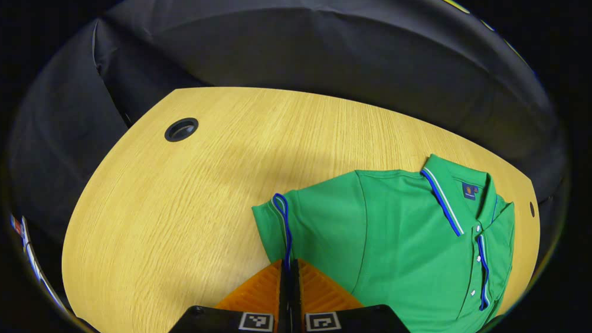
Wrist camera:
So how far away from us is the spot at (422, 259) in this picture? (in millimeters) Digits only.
129
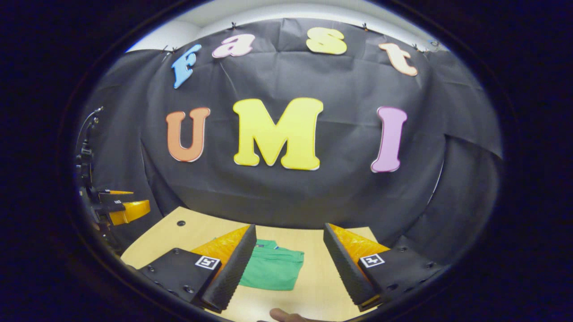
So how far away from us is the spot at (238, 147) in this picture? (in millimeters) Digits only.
572
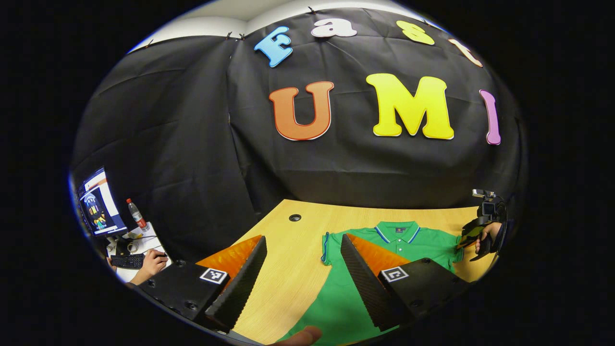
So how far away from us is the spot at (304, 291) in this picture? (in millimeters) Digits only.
276
